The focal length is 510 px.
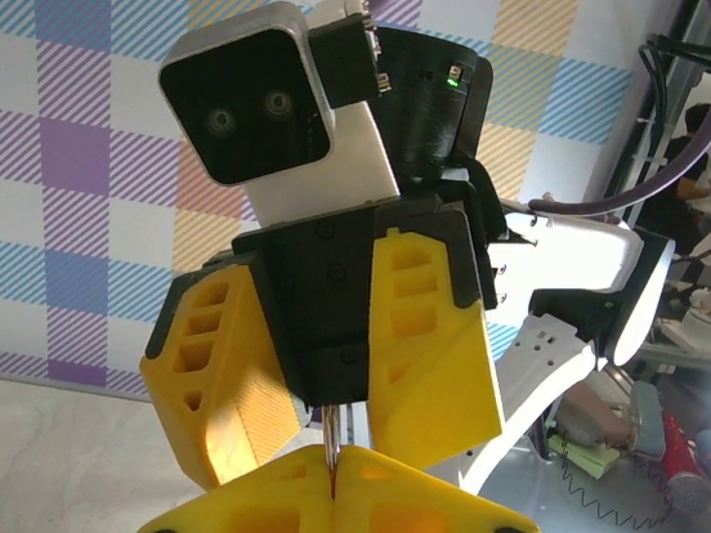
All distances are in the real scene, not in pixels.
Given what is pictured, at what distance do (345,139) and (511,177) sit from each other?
21.49 inches

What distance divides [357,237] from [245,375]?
59mm

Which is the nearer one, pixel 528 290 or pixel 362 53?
pixel 362 53

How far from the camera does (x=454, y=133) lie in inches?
9.14

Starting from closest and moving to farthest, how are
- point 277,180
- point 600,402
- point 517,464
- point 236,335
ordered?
point 236,335 < point 277,180 < point 517,464 < point 600,402

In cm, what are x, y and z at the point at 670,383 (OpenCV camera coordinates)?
(67.1, 24.9, 109.7)

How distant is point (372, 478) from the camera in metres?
0.08

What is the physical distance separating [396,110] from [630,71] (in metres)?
0.53

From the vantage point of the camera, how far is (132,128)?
2.049ft

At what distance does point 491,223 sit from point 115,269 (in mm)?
582

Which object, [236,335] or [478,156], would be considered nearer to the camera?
[236,335]

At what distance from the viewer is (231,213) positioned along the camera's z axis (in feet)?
2.19

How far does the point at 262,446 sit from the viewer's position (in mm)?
127

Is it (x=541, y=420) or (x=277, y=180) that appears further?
(x=541, y=420)

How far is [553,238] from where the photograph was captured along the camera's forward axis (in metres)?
0.33

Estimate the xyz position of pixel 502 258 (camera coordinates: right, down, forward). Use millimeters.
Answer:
(76, -4, 267)

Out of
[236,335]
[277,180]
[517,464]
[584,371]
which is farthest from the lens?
[517,464]

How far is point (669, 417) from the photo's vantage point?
2.822ft

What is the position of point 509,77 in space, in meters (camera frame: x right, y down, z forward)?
(0.183, -0.224, 0.618)

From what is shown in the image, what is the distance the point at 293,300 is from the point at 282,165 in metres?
0.04

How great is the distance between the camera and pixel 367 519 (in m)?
0.07

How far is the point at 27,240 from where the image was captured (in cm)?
66.7

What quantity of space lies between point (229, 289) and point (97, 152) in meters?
0.59
